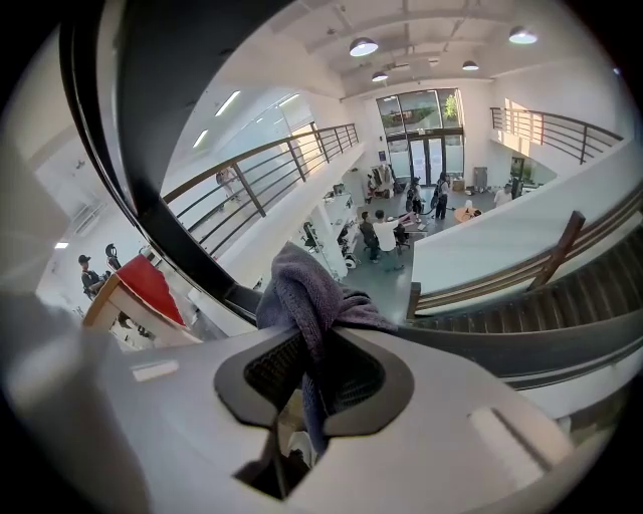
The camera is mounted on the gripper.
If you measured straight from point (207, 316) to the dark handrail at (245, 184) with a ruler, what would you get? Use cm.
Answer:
My estimate is 148.1 centimetres.
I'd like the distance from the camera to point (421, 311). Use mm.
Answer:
I'd estimate 2243 millimetres.
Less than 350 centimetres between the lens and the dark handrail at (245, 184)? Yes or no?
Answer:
Yes.
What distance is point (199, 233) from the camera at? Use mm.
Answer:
Roughly 1316 millimetres from the viewpoint.
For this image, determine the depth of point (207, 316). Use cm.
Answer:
92.6 centimetres or so.
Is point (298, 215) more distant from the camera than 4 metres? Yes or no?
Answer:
No.
